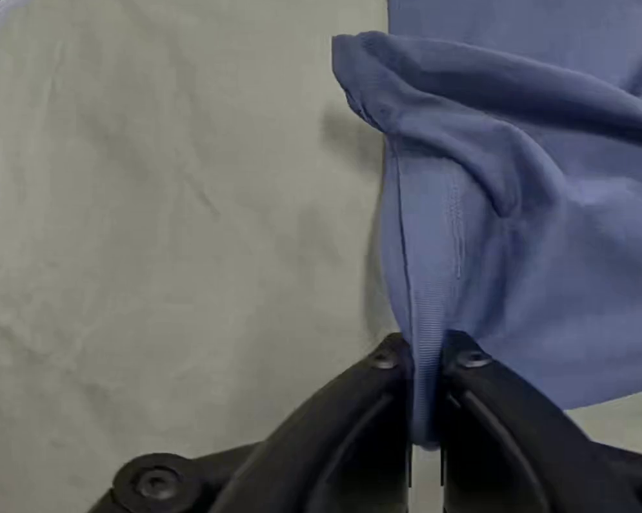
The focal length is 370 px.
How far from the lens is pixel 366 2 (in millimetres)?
211

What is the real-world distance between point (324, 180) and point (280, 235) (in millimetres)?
34

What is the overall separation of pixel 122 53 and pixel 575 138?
0.347 meters

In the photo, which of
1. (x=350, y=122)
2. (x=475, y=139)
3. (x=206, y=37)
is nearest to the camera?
(x=475, y=139)

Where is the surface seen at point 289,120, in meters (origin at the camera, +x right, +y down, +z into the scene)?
(-0.019, -0.072, 0.191)

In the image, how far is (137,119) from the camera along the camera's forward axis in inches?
8.86

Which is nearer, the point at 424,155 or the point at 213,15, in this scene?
the point at 424,155

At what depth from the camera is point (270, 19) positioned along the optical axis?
228 mm

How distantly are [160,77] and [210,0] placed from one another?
3.63 inches

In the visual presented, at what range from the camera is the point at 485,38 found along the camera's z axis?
0.158m

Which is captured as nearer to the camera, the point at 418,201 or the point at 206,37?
the point at 418,201

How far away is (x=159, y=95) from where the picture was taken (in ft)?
0.745

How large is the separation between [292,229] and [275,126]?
0.061 metres

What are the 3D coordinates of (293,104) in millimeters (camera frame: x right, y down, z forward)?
(-18, -83, 194)

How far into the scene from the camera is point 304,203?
17.4cm

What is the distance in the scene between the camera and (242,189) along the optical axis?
184mm

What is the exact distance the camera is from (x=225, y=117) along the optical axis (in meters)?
0.203

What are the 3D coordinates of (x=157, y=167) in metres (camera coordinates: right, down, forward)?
(-0.098, -0.046, 0.204)

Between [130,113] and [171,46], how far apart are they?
6.7cm

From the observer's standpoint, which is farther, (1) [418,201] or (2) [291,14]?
(2) [291,14]

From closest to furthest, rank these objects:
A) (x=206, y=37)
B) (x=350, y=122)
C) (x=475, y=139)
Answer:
(x=475, y=139) → (x=350, y=122) → (x=206, y=37)

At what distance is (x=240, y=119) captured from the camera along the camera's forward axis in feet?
0.655

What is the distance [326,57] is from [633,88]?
0.183m
